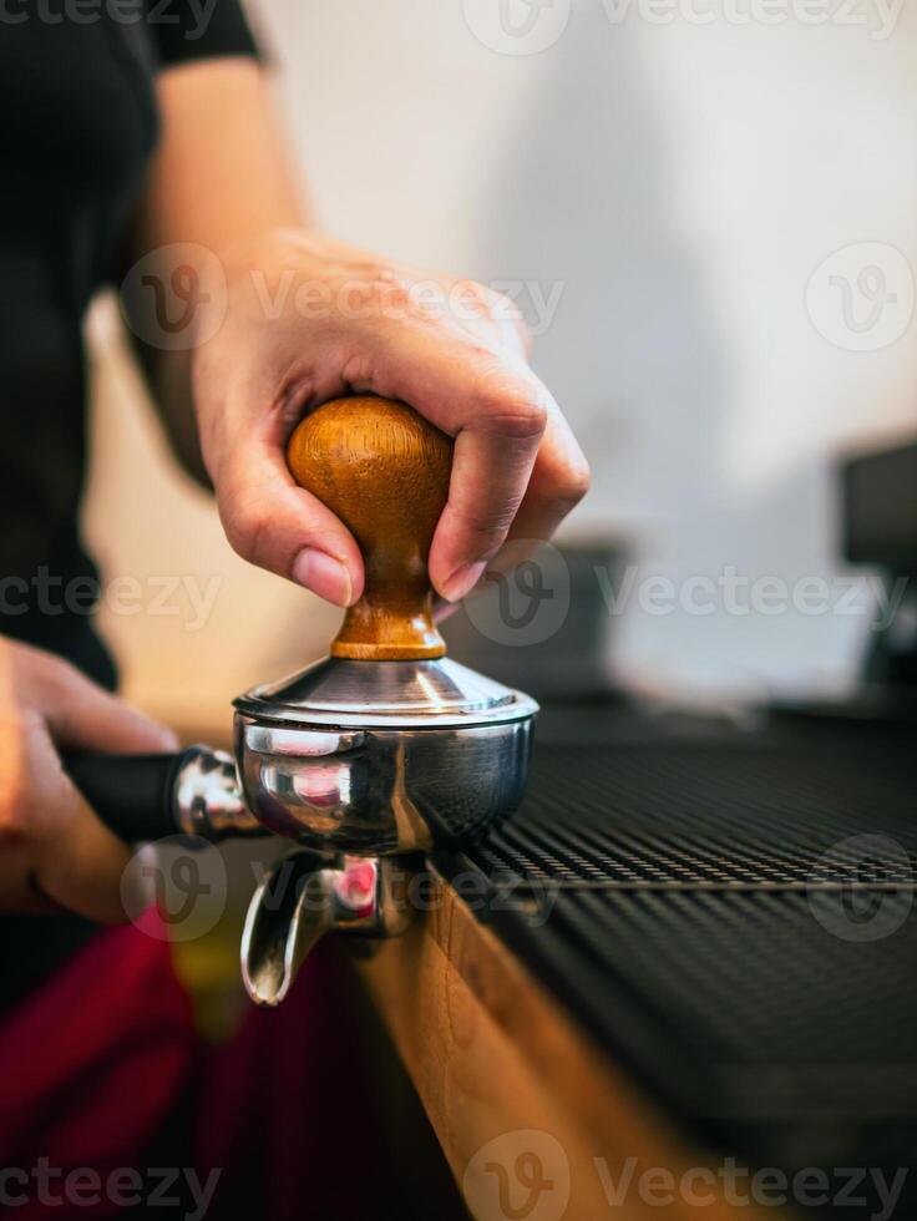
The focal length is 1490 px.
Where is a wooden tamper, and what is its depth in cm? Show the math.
Position in the image: (379, 515)
Edge pixels: (361, 395), (404, 659)
Size in pixels = √((404 − 361)² + (659 − 395)²) = 267 px
True size ≈ 6.1 cm
Distance from the camera = focal length × true size ÷ size in pixels = 1490 × 6.1 ÷ 267 = 34.0 cm
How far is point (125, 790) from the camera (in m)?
0.376
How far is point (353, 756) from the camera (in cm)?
32.2
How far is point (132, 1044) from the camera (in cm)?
47.5
